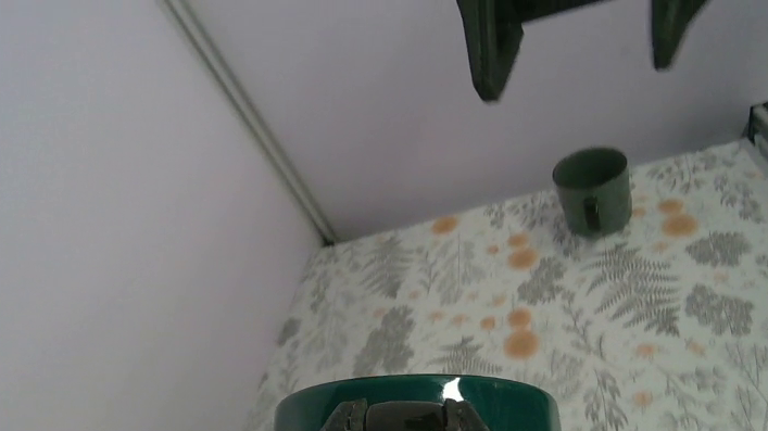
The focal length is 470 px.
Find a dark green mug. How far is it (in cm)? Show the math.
Pixel: (592, 173)
Endpoints: (584, 150), (609, 232)
Span in pixels = √((609 − 584)² + (232 − 150)²) = 86 px
Real span ≈ 11.5 cm
Distance from the camera = focal length × real span / span in pixels = 470 × 11.5 / 86 = 62.8 cm
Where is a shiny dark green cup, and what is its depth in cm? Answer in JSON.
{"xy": [518, 409], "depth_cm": 11.7}
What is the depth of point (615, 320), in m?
0.52
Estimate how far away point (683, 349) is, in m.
0.47
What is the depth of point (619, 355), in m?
0.49
